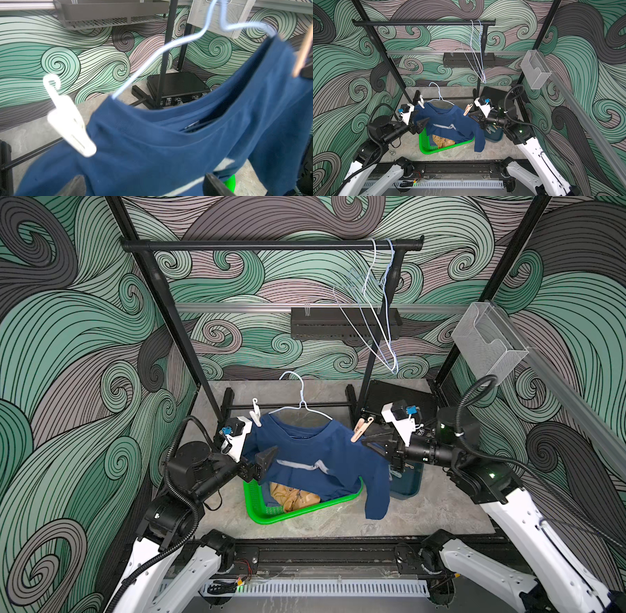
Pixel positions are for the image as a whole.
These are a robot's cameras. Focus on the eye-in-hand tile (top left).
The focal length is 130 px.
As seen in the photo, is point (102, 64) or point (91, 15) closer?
point (91, 15)

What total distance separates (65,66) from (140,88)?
353mm

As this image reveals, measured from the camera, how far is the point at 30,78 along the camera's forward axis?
47.1 centimetres

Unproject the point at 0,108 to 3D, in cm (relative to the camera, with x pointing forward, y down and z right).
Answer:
(44.7, 3.8, -59.1)

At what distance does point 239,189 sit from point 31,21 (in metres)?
0.832

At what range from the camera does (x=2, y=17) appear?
1.176 ft

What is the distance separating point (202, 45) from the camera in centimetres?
91.6

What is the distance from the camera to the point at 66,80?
0.562 m

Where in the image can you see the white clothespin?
(71, 123)

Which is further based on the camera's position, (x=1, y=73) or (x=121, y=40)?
(x=121, y=40)

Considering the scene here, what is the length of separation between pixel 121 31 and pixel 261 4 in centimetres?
62.7

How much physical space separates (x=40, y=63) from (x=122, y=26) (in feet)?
1.236

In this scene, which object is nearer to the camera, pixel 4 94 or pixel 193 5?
pixel 4 94

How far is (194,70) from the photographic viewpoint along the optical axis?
1.015 metres

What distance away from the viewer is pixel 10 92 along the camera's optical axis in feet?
1.468

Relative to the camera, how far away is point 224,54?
2.729 feet

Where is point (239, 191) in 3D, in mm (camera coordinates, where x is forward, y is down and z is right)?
(425, 269, 254)

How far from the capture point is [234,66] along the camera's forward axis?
31.93 inches
